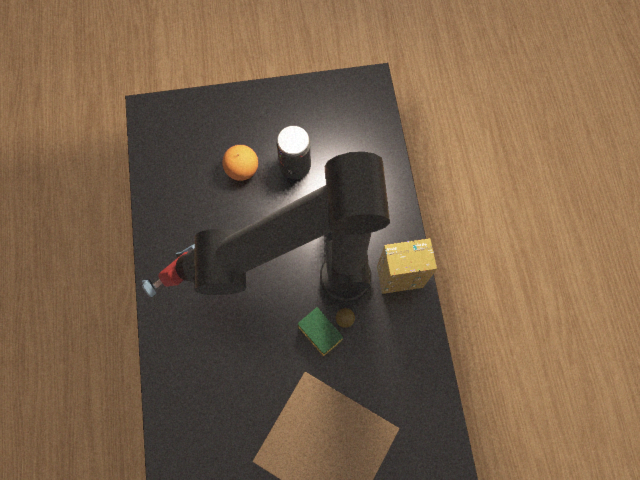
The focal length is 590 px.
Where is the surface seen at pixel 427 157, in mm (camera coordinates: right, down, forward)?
(394, -303, 2147)

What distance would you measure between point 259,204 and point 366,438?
23.05 inches

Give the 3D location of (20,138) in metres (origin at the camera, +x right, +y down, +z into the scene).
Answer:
(-1.106, -0.375, 2.162)

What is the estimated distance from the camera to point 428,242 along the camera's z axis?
47.22 inches

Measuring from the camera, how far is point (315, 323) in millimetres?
1274

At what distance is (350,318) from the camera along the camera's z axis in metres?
1.279

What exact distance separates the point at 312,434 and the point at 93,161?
1.432m

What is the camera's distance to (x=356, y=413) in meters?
1.179

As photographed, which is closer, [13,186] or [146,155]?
[146,155]

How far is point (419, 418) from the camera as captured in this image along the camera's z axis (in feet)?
4.112

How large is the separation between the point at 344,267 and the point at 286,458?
0.394 meters

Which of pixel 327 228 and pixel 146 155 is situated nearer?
pixel 327 228

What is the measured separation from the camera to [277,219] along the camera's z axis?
907mm

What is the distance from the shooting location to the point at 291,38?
2.302 metres

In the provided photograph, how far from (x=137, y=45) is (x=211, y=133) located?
1.063m

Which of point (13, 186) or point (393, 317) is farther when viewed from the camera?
point (13, 186)

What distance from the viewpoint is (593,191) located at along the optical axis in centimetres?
211.0
